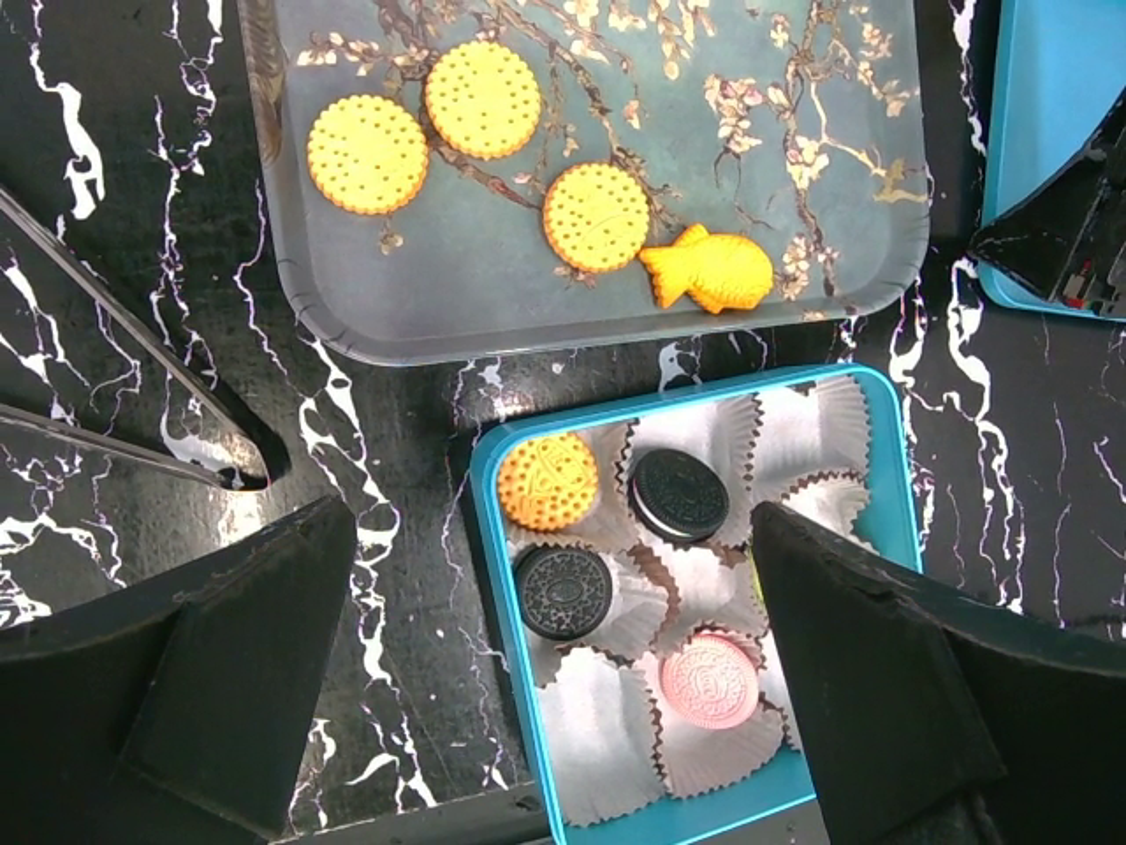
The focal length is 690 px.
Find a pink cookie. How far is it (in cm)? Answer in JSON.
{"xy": [709, 682], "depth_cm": 32.0}
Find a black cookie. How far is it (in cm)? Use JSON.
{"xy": [565, 588], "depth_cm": 30.8}
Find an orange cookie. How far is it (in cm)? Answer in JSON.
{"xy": [595, 206], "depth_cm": 30.1}
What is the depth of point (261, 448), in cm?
29.2
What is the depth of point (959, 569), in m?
0.380
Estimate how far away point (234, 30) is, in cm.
28.0
